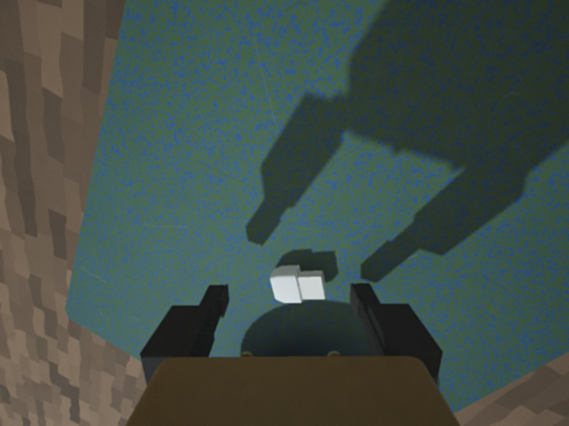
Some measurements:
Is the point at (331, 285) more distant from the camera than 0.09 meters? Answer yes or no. yes
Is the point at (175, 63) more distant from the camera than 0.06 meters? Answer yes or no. yes
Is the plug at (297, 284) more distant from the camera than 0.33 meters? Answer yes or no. no
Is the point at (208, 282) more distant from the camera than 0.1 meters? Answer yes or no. yes
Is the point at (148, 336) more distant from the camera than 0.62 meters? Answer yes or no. no
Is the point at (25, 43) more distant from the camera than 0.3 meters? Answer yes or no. no
